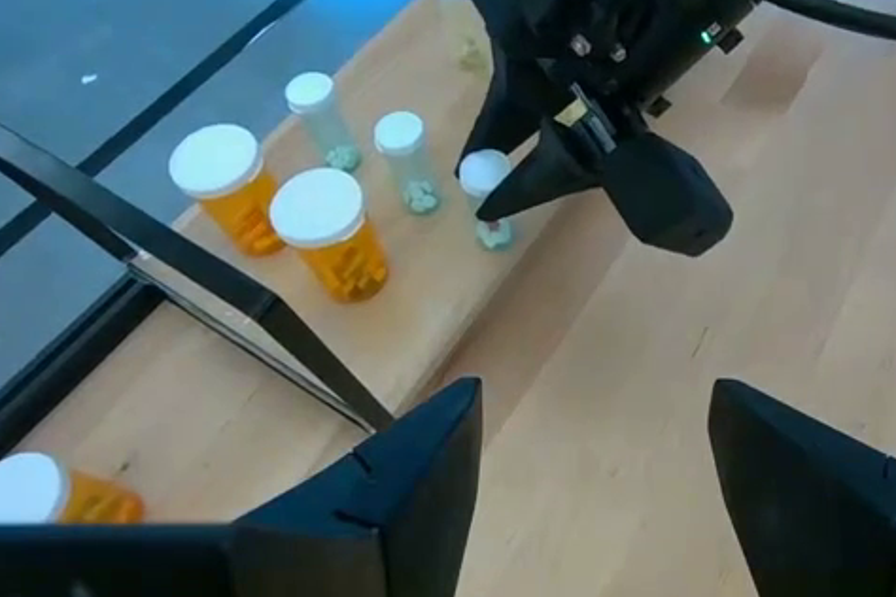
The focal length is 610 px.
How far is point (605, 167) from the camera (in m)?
0.246
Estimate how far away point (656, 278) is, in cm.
40.0
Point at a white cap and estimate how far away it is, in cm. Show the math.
Position in the image: (218, 153)
Edges: (175, 181), (256, 140)
Size in the image = sqrt((256 - 175)^2 + (181 - 140)^2) = 91 px
Real size ≈ 4.5 cm
Distance from the camera = focal length * real size / size in the image = 610 * 4.5 / 91 = 30.2 cm
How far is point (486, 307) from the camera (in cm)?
39.4
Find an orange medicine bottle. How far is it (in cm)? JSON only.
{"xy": [29, 492], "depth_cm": 28.0}
